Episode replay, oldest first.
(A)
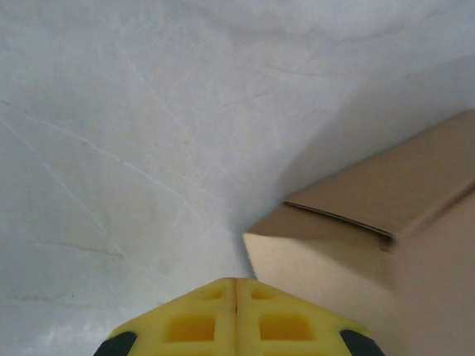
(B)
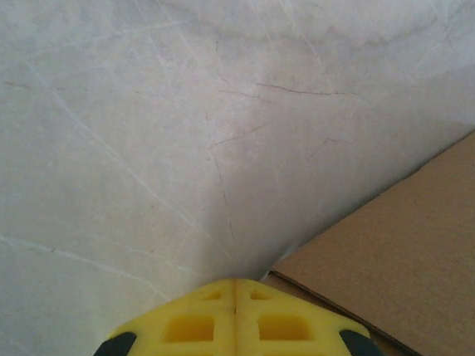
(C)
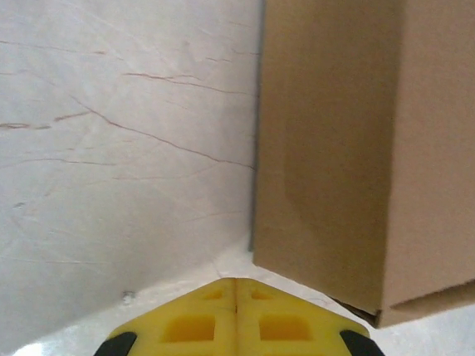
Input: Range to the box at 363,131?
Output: About 86 mm.
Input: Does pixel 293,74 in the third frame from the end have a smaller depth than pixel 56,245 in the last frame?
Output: No.
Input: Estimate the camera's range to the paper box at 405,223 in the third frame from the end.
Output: About 91 mm.
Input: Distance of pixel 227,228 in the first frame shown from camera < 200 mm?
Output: Yes.
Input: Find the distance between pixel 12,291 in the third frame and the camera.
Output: About 92 mm.
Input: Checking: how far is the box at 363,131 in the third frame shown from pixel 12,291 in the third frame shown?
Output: About 107 mm.
